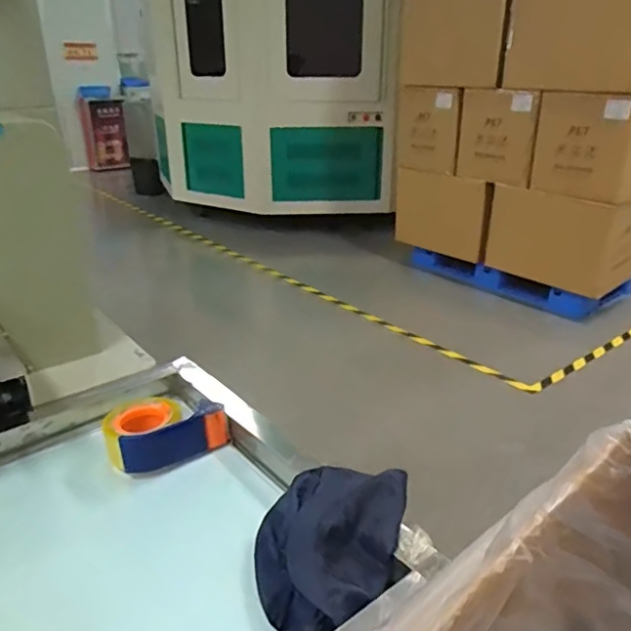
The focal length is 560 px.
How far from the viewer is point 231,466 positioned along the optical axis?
78.3 cm

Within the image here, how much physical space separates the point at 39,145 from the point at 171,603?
2.476 feet

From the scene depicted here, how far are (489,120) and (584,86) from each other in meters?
0.420

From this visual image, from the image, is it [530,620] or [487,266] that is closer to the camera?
[530,620]

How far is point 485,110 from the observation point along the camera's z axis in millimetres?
2458

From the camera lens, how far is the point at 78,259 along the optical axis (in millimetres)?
1119

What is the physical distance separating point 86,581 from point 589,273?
2.289 meters

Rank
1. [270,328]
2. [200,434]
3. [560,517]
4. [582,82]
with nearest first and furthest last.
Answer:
[560,517] → [200,434] → [582,82] → [270,328]

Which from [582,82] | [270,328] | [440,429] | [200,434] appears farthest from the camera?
[270,328]

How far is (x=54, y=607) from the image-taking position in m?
0.718

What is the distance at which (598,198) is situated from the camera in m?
2.226

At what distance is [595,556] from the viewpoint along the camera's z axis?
394 millimetres

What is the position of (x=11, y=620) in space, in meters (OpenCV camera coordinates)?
(-0.374, 0.375, 0.693)

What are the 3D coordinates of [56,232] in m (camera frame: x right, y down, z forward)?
(-0.484, -0.154, 1.054)

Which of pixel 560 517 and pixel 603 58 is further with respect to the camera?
pixel 603 58

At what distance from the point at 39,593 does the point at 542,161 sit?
2.306 metres

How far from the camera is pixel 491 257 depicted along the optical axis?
272.9 cm

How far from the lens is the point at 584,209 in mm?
2310

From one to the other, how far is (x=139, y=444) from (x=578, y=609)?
1.784 feet

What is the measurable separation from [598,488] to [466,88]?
8.105 feet

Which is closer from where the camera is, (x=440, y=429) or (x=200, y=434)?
(x=200, y=434)

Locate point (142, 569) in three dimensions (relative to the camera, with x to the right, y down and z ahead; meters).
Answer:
(-0.234, 0.343, 0.761)

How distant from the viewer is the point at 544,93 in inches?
87.81
